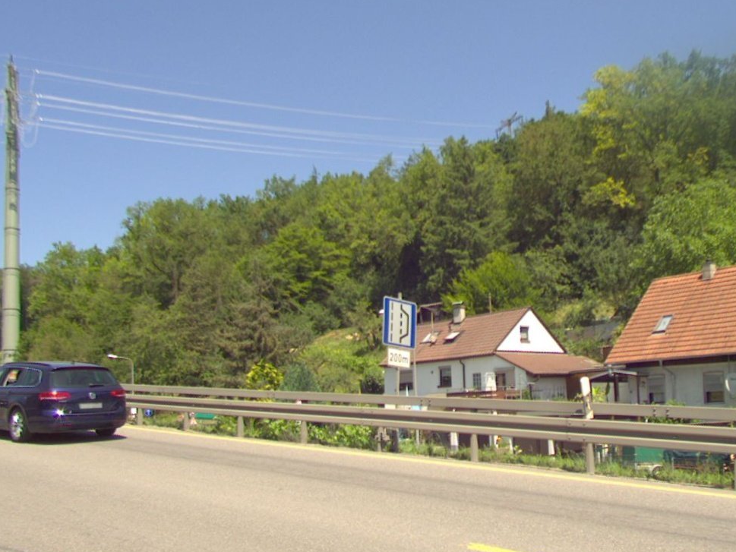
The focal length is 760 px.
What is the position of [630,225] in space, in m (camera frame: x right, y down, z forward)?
(24.69, -4.61, 70.20)

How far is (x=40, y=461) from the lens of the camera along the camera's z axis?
1137cm

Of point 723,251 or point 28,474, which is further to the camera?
point 723,251

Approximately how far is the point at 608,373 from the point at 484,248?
87.2ft

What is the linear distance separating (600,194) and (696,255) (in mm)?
27711

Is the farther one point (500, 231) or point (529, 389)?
point (500, 231)

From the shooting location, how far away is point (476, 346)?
46.3 meters

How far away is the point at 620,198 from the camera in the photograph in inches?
2749

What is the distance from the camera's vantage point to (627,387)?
40.3 m

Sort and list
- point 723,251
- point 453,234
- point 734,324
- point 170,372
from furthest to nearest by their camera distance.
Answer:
1. point 170,372
2. point 453,234
3. point 723,251
4. point 734,324

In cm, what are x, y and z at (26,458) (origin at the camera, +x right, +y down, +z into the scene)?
(-532, 279, 1201)

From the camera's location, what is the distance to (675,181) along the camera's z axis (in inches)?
2648

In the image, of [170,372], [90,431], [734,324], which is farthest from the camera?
[170,372]

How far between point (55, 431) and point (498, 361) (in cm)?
3382

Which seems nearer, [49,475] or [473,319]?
[49,475]

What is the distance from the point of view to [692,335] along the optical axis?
111ft

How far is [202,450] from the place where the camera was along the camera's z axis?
12639 mm

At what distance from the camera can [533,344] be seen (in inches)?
1844

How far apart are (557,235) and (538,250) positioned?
7.39 ft

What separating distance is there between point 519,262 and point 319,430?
61.5 metres

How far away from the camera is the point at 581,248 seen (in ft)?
229

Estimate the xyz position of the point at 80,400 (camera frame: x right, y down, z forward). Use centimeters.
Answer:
(-465, 198, 1247)

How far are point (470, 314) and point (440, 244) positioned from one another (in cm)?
1220
